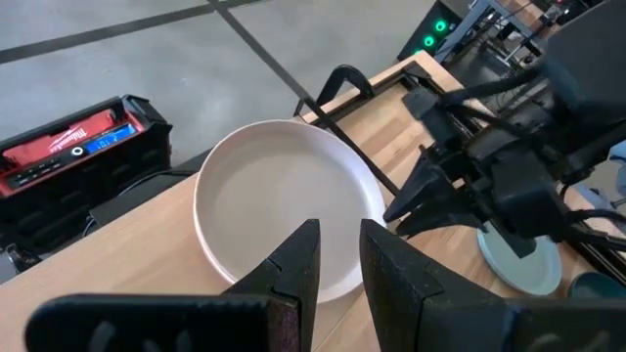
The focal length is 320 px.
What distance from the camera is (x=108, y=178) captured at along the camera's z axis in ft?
3.303

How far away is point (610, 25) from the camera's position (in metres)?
0.174

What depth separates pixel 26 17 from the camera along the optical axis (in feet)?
4.900

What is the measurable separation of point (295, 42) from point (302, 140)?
1.967 metres

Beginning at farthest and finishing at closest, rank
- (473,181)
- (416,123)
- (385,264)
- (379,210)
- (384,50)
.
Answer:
1. (384,50)
2. (416,123)
3. (379,210)
4. (473,181)
5. (385,264)

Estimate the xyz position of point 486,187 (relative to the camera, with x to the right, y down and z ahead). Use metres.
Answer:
(0.143, 0.007, 0.262)

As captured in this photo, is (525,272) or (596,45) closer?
(596,45)

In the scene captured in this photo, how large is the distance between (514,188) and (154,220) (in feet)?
0.953

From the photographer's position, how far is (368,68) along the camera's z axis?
88.70 inches

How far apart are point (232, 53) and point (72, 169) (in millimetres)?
1218

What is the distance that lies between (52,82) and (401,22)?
254.8 centimetres

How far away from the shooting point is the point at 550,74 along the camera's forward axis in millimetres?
195

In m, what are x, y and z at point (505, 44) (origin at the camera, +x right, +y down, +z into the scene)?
(1.586, -1.122, 2.616)

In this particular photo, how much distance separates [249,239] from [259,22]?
2.106 metres

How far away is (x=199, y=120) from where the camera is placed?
1545 mm

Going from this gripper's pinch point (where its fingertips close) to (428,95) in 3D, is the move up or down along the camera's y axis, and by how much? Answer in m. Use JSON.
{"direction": "up", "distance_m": 0.084}

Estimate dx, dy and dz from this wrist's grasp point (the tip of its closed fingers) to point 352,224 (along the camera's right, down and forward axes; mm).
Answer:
(29, 29, 224)

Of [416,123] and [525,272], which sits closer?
[525,272]

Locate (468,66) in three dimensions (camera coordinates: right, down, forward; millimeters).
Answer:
(1263, -932, 2597)

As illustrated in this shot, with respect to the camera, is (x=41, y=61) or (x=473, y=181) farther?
(x=41, y=61)

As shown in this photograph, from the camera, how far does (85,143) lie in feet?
2.959

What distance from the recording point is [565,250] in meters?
0.675

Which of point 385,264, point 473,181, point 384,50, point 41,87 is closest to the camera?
point 385,264

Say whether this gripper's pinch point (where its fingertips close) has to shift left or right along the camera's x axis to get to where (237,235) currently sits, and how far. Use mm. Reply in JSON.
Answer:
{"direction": "left", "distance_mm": 81}

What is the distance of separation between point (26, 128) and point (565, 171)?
5.558 feet

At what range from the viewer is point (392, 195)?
0.358 m

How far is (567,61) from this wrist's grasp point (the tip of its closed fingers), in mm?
180
